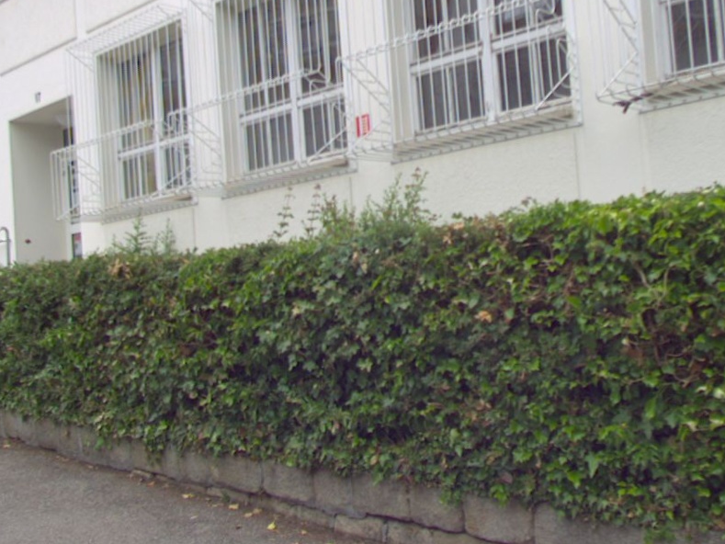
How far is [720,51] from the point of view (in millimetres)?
6372

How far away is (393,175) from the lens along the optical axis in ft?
26.6

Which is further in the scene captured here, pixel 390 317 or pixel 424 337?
pixel 390 317

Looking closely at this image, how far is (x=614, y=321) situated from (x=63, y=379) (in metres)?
4.05

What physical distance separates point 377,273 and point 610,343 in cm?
120

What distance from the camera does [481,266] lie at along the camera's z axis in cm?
403

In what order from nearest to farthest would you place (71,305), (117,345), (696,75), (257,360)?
(257,360), (117,345), (71,305), (696,75)

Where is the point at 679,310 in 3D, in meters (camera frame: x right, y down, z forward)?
(1.12, 0.13, 3.26)

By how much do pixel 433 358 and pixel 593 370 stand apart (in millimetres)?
798

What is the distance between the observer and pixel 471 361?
4.05 m

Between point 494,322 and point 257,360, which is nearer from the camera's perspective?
point 494,322

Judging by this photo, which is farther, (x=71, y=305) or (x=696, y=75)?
(x=696, y=75)

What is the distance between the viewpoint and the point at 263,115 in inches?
379

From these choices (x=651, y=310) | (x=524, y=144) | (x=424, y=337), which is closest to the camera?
(x=651, y=310)

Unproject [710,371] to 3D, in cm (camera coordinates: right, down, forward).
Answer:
(123, 34, 328)

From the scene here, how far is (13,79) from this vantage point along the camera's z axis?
12898mm

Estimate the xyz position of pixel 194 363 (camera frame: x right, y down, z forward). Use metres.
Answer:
(-0.95, 0.50, 5.16)

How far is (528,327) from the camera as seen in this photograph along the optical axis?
3782 mm

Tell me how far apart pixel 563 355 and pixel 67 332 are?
392 cm

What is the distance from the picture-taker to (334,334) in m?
4.50

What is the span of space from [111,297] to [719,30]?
446 cm

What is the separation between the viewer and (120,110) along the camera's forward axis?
10.3 m

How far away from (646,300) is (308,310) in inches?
63.7
